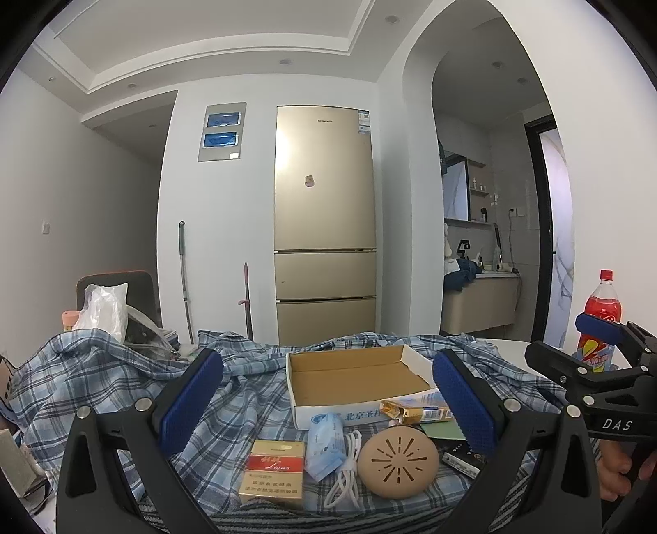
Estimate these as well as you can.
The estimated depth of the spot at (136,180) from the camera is 2.536 m.
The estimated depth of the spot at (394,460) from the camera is 0.194 m.
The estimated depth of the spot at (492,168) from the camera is 1.945 m.
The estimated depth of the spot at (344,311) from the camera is 1.305 m.
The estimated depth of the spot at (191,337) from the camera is 1.649 m.
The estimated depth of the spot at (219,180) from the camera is 1.588 m.
